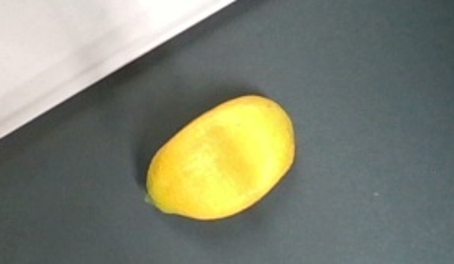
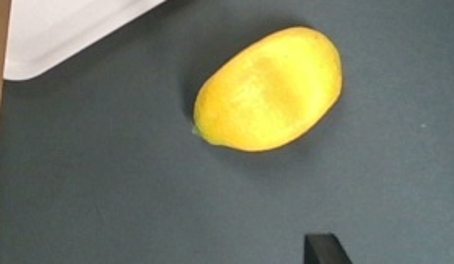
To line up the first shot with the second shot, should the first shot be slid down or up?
Up.
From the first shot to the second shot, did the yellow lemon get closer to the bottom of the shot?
No.
